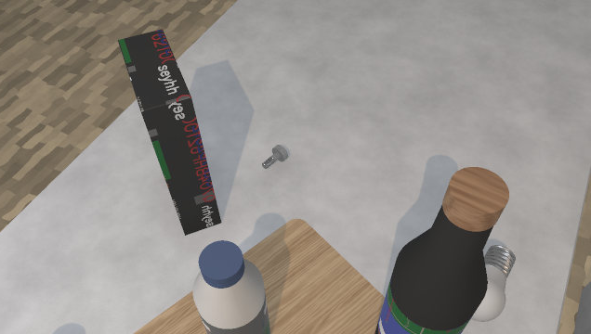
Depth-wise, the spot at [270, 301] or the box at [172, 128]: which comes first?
The box at [172, 128]
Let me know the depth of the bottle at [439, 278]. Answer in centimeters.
Approx. 29.8 cm
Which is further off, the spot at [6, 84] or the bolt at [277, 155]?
The spot at [6, 84]
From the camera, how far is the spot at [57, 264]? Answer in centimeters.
Approx. 49.5 cm
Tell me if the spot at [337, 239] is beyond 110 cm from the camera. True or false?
False
